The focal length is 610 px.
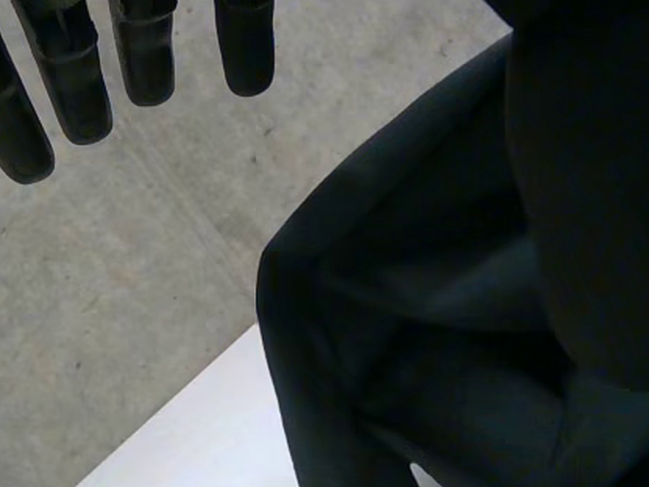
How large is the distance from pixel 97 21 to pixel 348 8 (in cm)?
31.4

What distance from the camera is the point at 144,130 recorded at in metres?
0.682

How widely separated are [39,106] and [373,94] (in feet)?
1.345

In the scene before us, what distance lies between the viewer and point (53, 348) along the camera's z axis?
2.064 ft

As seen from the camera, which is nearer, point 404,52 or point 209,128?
point 209,128

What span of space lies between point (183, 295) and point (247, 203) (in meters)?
0.135

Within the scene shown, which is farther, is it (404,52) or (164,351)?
(404,52)

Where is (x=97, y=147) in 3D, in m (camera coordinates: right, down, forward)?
(-0.249, -0.105, 0.658)

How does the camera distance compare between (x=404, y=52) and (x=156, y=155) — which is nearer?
(x=156, y=155)

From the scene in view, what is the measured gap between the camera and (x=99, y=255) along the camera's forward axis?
2.149 feet

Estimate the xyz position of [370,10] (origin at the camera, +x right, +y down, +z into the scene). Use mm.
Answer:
(56, -297, 819)

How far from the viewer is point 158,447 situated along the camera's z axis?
582mm

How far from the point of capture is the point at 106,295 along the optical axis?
657 mm

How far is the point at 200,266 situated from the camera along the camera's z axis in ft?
2.322

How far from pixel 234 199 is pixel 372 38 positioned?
0.924ft

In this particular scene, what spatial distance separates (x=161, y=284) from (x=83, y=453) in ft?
0.681

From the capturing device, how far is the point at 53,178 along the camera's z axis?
63.4cm

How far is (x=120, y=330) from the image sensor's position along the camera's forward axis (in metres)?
0.663

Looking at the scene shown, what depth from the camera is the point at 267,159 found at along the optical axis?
0.749 metres

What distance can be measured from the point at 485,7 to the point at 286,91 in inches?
13.18

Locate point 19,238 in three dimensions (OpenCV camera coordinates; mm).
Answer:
(-322, -7, 617)
